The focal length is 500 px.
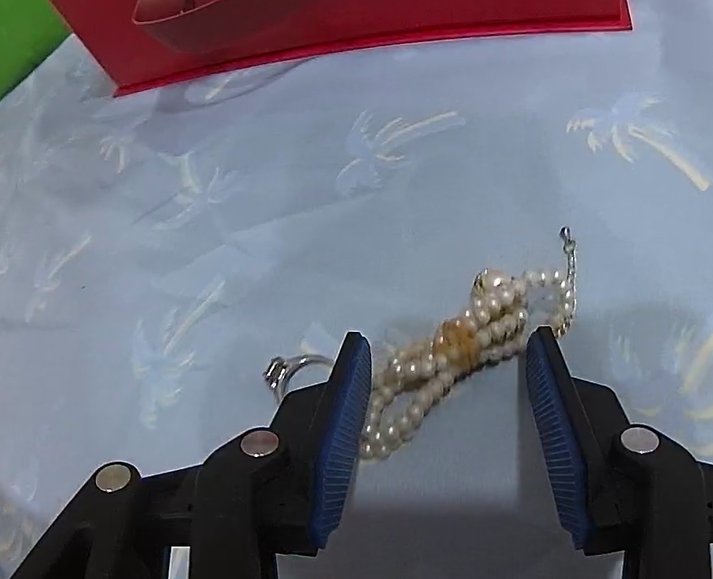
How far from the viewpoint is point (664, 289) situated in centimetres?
11.7

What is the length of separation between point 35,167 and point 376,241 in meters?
0.284

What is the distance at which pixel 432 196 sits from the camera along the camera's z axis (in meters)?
0.163

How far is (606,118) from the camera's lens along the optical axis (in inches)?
6.06

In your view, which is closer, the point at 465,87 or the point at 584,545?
the point at 584,545

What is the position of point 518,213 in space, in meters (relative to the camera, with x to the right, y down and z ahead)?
(0.049, -0.023, 0.147)

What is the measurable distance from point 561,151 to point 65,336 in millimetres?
212

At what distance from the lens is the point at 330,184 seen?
18.2cm

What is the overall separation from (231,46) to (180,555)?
23.9cm

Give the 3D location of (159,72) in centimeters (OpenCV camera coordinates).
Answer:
(-13.0, -13.0, 28.1)

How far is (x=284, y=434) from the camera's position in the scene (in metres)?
0.092

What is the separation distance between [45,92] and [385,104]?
37.8cm

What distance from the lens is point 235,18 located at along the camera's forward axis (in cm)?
20.4

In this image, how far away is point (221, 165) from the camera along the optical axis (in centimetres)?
21.3

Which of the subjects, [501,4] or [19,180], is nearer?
[501,4]

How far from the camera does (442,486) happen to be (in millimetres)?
116

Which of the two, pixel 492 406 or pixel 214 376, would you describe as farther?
pixel 214 376

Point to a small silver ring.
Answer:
(294, 370)

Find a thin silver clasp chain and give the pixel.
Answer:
[473,336]
